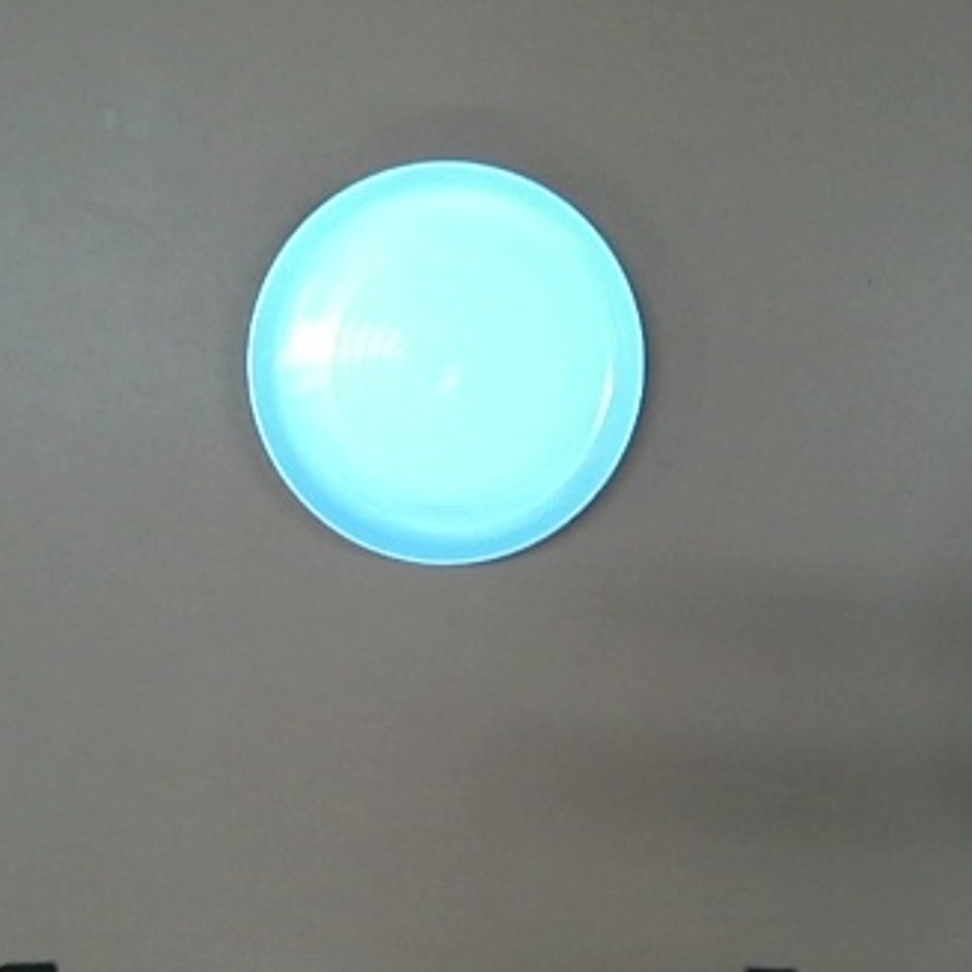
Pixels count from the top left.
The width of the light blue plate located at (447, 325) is 18.4 centimeters.
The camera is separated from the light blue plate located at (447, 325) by 54.7 centimeters.
